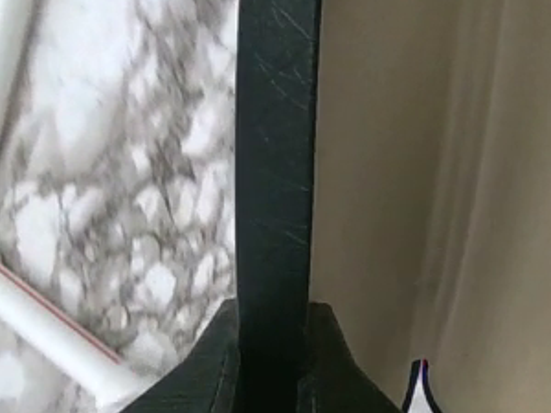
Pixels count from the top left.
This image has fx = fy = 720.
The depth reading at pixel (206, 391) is 95 mm.
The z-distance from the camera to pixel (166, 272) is 390 mm.
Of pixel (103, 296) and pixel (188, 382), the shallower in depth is pixel (188, 382).
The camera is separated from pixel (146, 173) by 391 mm.
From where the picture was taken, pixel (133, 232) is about 400 mm away.
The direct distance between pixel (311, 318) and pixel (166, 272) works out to 269 mm.
